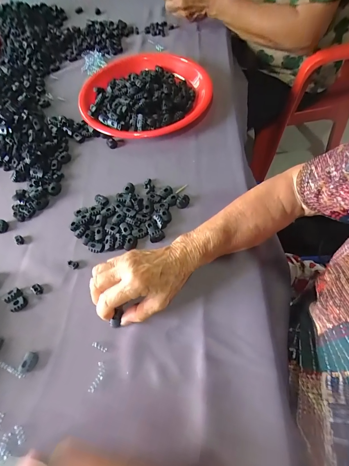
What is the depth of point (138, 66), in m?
0.466
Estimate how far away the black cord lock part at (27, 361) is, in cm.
28.8
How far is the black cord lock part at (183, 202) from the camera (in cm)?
38.1
